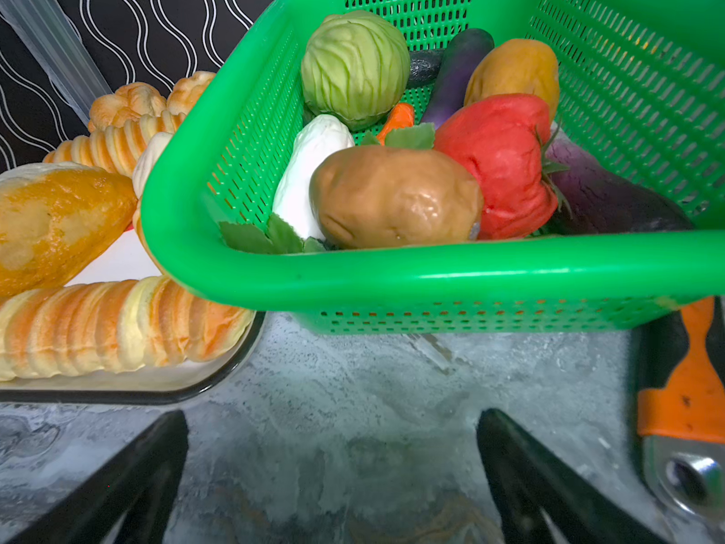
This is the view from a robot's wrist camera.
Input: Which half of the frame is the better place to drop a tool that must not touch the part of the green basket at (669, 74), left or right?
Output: left
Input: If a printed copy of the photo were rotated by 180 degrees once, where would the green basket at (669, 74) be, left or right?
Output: left
